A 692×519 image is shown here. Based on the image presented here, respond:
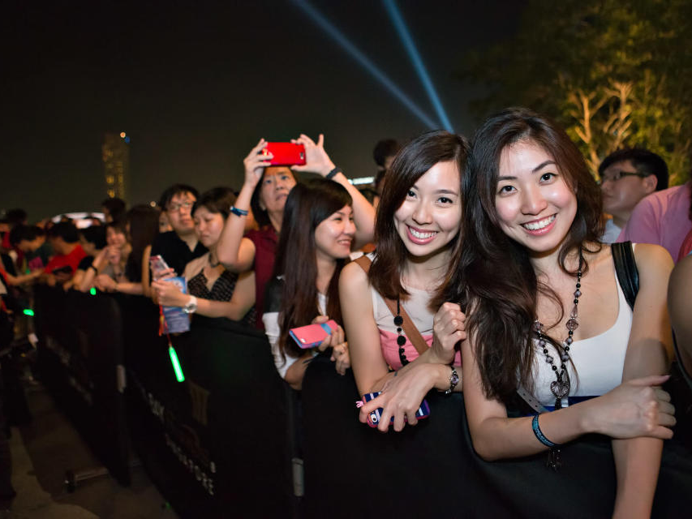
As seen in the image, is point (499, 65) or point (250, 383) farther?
point (499, 65)

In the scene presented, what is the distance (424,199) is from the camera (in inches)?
77.6

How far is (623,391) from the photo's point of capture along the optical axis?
126cm

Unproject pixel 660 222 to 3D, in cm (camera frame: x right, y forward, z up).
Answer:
(158, 277, 19)

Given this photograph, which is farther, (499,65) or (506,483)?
(499,65)

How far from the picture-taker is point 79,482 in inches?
167

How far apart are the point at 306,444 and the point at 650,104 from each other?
49.8 feet

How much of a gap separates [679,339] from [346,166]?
9.73m

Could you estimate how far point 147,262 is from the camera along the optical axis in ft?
16.3

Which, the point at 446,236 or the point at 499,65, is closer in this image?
the point at 446,236

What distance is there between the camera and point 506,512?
1439 mm

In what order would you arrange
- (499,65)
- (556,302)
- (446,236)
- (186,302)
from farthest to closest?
(499,65)
(186,302)
(446,236)
(556,302)

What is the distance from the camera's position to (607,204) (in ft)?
12.4

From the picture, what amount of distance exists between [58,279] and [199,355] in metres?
4.18

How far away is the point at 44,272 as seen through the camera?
6.95 metres

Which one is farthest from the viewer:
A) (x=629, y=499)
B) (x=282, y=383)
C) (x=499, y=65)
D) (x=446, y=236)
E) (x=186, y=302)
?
(x=499, y=65)

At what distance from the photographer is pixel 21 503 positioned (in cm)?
402

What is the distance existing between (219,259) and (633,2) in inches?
561

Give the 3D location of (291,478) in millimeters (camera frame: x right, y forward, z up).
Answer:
(-233, 2340, -935)

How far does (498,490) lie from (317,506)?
97 cm

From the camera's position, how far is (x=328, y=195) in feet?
9.22

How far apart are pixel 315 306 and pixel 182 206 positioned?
227 cm

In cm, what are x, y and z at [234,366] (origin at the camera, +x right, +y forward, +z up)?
(-55, 270, -53)
